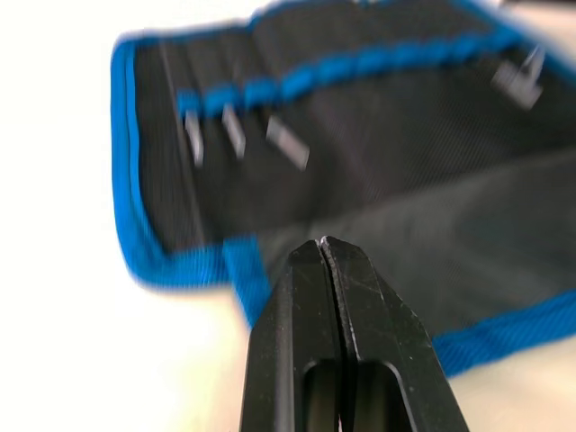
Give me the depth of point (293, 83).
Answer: 16.5 cm
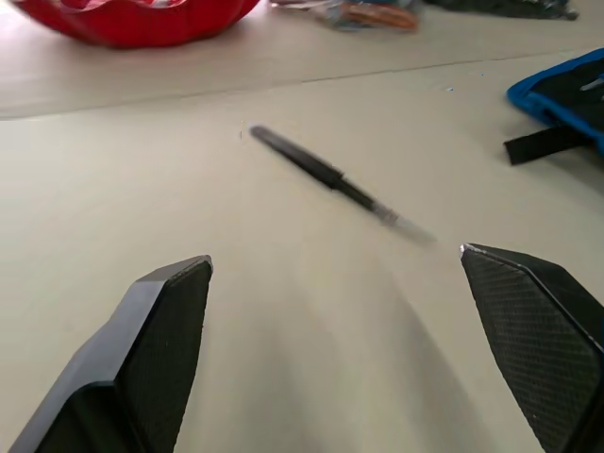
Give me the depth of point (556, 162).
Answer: 19.8 cm
